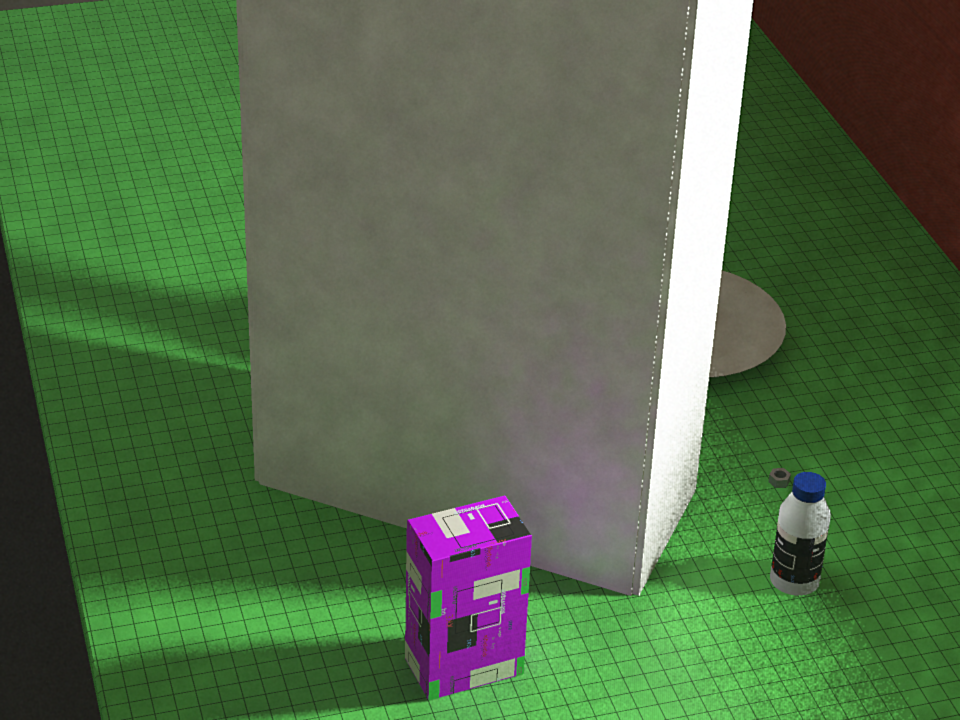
Work out how far the bottle seen at (x=801, y=536) is from the camera's viewpoint.
(a) 0.52 metres
(b) 1.03 metres
(c) 2.03 metres

c

Work out how far the box seen at (x=466, y=596) is from the camera's viewpoint.
(a) 3.11 metres
(b) 1.89 metres

b

Work out how far the nut seen at (x=779, y=477) is from the camera's viewpoint.
(a) 2.21 metres
(b) 1.18 metres

a

Work out how far the spot at pixel (x=481, y=546) is from the camera's viewpoint.
(a) 1.86 metres
(b) 3.72 metres

a

Work out how far the spot at pixel (x=711, y=412) is from the camera's viewpoint.
(a) 1.23 metres
(b) 2.30 metres

b

Work out how far the spot at pixel (x=635, y=447) is from the camera's viewpoint.
(a) 1.31 metres
(b) 1.96 metres

b

Estimate, in the real 3D scene, the distance from the spot at pixel (x=711, y=412) to the nut seen at (x=779, y=477).
(a) 0.04 metres
(b) 0.12 metres
(c) 0.03 metres
(d) 0.07 metres

b

Say how far the bottle seen at (x=801, y=536) is from the box seen at (x=466, y=596).
(a) 0.34 metres
(b) 0.18 metres
(c) 0.10 metres

a

